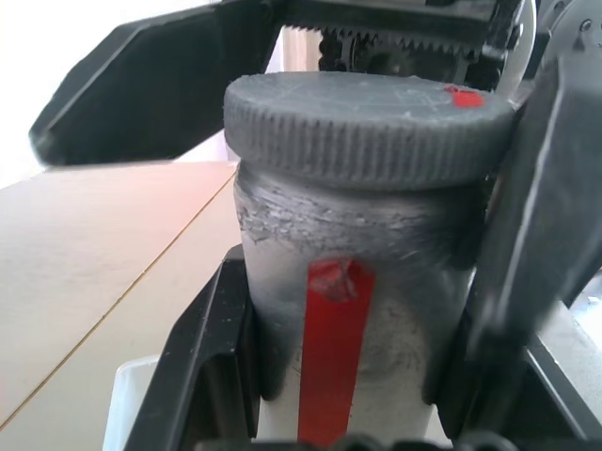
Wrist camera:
**Please give distance of pixel (x=460, y=273) from pixel (x=20, y=376). Answer in m. Leave out the unit.**
0.322

**Is it more than 0.12 metres from the camera to pixel (x=20, y=376)? True or false?**
True

**Is pixel (x=350, y=25) nearer to the camera than pixel (x=405, y=356), or the other way round?**
pixel (x=405, y=356)

**Looking at this photo, what's the depth of pixel (x=301, y=389), in m? Leave out the unit.**
0.067

**For this image, determine the depth of pixel (x=116, y=301). Answer in m. Leave out the unit.**
0.342

**How far is pixel (x=318, y=252) from me, looking through this camera, in m? Leave out the unit.**
0.056

**What's the range from the camera to pixel (x=460, y=273), in m? Leave out the unit.**
0.060

